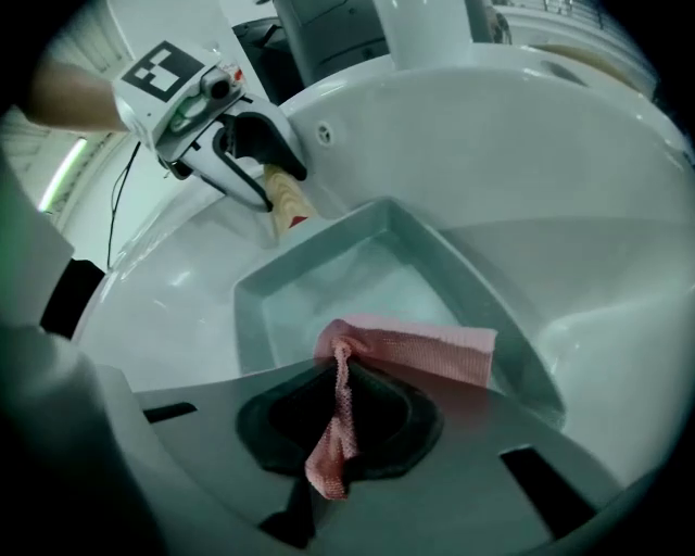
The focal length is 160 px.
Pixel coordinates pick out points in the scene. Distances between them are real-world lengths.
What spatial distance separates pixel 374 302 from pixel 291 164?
0.541 ft

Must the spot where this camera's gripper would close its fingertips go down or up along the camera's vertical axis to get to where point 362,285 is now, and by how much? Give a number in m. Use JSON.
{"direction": "up", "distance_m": 0.044}

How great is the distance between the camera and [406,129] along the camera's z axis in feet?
0.27

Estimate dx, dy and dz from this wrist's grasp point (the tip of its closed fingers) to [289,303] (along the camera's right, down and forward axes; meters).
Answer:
(-0.046, -0.026, 0.039)

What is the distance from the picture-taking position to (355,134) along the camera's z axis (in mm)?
108

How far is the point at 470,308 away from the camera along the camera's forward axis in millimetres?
92

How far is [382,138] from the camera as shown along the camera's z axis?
9.7 cm

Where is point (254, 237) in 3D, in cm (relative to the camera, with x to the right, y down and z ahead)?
(-12.9, -5.2, 21.1)

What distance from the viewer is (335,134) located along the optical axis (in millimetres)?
120

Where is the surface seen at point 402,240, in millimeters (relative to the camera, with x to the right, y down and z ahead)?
(51, -31, 143)

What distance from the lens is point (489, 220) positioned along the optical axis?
0.08m

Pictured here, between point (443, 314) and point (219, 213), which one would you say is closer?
point (443, 314)

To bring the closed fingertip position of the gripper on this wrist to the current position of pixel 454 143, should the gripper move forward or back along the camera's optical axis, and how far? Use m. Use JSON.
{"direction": "back", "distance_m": 0.038}

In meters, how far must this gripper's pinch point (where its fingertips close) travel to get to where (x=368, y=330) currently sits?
0.03

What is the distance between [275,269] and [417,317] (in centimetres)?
12.4

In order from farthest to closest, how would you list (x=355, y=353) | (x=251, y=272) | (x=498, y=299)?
(x=251, y=272), (x=355, y=353), (x=498, y=299)

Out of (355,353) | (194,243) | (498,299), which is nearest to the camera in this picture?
(498,299)

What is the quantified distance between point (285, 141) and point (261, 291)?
15.7 centimetres

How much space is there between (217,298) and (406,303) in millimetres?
235

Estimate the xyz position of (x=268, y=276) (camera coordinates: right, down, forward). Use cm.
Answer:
(-7.0, 0.2, 13.9)

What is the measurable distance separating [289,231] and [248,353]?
4.15 inches

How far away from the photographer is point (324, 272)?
15.2 cm

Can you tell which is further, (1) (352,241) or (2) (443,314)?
(1) (352,241)

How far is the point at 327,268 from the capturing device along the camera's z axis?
152 millimetres

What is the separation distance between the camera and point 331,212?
7.71 inches

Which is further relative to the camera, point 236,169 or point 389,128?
point 236,169

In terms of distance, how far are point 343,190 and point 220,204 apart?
159 mm
